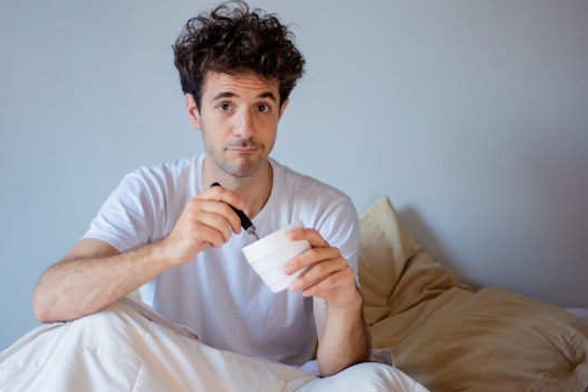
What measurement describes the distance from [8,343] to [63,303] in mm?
1027

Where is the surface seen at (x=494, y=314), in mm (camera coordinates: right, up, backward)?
(521, -307, -1900)

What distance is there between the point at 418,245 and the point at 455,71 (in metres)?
0.52

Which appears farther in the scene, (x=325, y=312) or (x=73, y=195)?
(x=73, y=195)

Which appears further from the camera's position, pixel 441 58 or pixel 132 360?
pixel 441 58

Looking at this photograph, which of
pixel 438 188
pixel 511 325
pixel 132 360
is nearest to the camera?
pixel 132 360

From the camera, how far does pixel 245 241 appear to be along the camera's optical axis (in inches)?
62.1

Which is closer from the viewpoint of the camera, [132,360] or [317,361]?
[132,360]

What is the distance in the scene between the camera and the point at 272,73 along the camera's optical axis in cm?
152

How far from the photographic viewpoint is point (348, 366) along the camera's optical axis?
57.6 inches

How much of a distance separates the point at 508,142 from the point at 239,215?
1.13 m

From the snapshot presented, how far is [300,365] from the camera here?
1.68 m

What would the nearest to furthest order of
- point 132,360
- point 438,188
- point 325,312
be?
1. point 132,360
2. point 325,312
3. point 438,188

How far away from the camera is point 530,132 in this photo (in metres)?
2.10

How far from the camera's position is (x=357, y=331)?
4.72 feet

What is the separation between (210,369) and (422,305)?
87 centimetres

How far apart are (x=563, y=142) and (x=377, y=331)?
766 mm

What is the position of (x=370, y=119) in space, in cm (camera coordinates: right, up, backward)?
(22, 22, -215)

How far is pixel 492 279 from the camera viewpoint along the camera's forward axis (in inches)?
86.4

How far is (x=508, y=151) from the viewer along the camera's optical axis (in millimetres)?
2122

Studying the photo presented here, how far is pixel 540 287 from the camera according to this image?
218cm

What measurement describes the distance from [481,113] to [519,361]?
74 cm

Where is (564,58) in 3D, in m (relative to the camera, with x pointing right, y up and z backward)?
(0.76, 0.39, -2.07)
